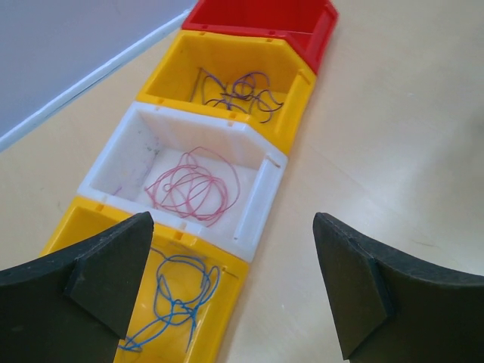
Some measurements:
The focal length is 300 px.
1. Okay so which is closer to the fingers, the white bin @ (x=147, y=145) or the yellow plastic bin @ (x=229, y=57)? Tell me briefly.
the white bin
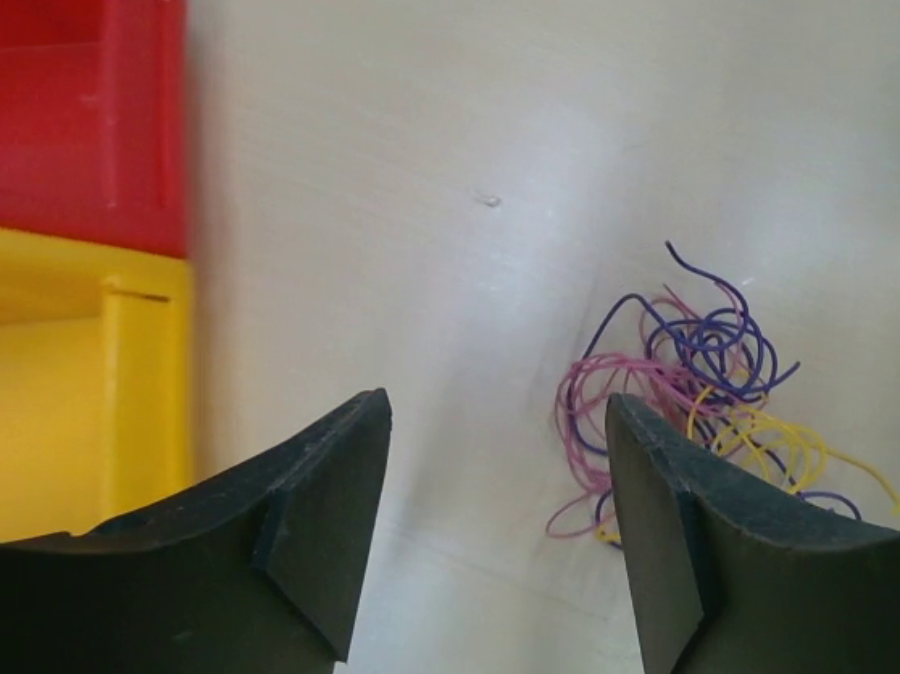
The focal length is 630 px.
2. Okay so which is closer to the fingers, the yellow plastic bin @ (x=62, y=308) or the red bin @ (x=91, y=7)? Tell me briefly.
the yellow plastic bin
